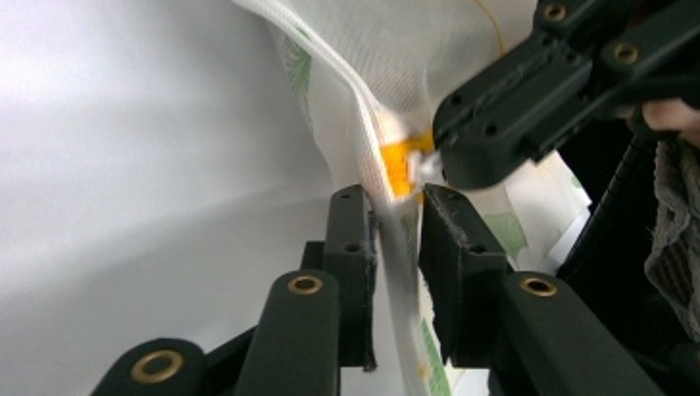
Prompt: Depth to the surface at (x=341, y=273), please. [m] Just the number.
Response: 0.077

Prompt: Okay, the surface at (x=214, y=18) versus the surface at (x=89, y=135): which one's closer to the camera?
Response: surface at (x=89, y=135)

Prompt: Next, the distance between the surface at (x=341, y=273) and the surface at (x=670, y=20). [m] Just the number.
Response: 0.110

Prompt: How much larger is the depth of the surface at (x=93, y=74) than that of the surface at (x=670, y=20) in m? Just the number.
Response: 0.024

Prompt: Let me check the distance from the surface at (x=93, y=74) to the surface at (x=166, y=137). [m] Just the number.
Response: 0.028

